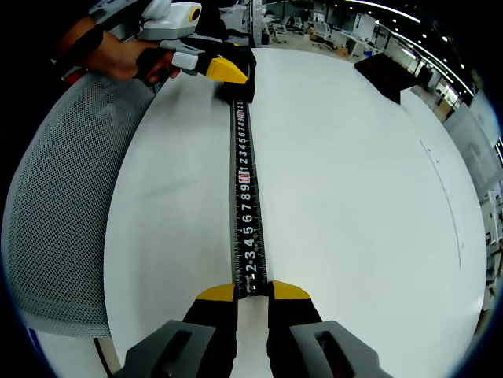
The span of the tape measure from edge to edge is 2.2 cm.
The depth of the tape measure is 10.8 cm.
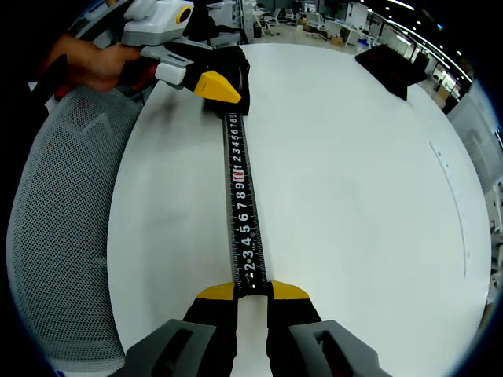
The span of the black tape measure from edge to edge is 2.2 cm.
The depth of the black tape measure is 10.5 cm.
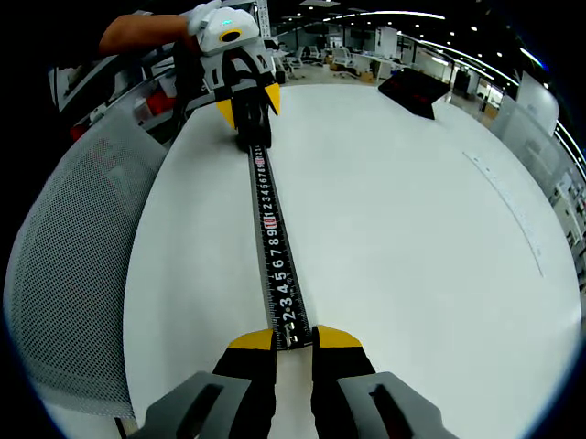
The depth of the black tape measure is 12.3 cm.
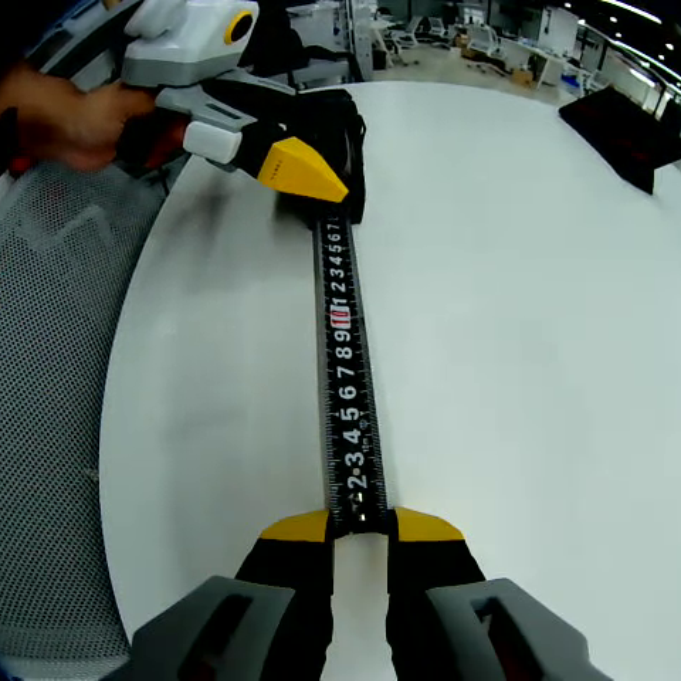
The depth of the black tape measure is 10.6 cm.
